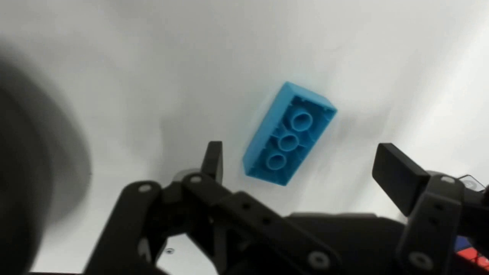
- To grasp the blue building block, what opening width is needed? Measure in inches.
= 1.6
- Work out how far the blue building block is from the camera's viewpoint. Measure in inches.
= 7.1
- Give an estimate of the overall length of the blue building block. Measure in inches.
= 3.0
